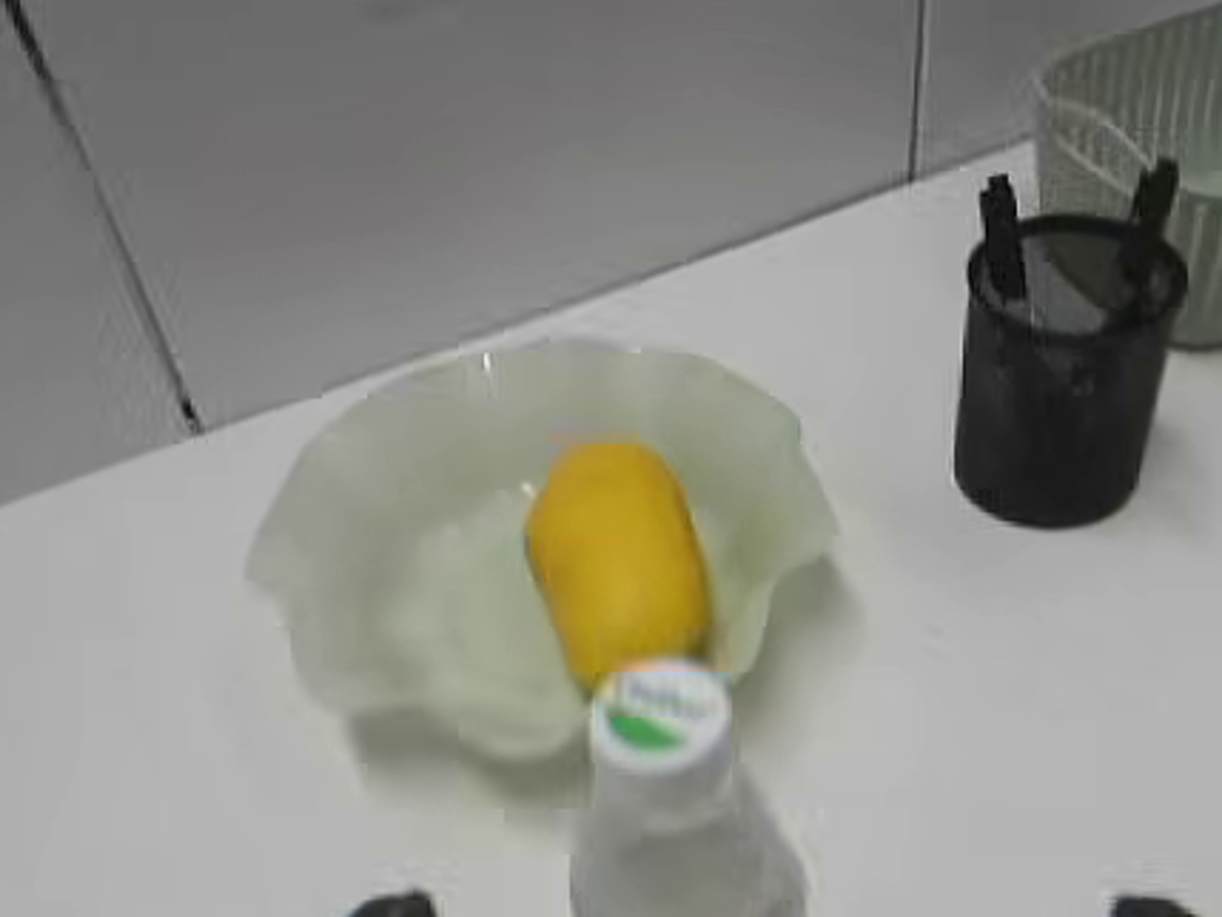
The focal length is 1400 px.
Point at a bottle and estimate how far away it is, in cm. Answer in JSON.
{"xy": [690, 887], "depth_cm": 32.1}
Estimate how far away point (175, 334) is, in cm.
60.4
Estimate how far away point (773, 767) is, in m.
0.496
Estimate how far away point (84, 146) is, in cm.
53.8
